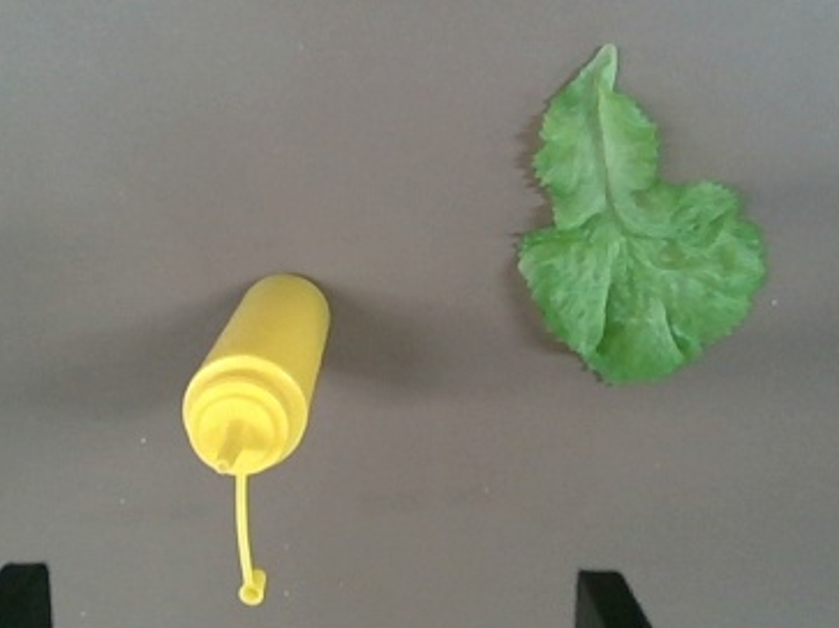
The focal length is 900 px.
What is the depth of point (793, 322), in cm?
47.4
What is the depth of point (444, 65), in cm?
44.4
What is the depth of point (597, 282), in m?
0.451
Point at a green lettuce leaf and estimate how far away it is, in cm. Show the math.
Pixel: (643, 271)
Endpoints: (542, 141), (710, 343)
Span in the image = sqrt((710 - 542)^2 + (343 - 141)^2) = 263 px
Real span ≈ 14.1 cm
Depth = focal length * real span / span in the image = 900 * 14.1 / 263 = 48.3 cm
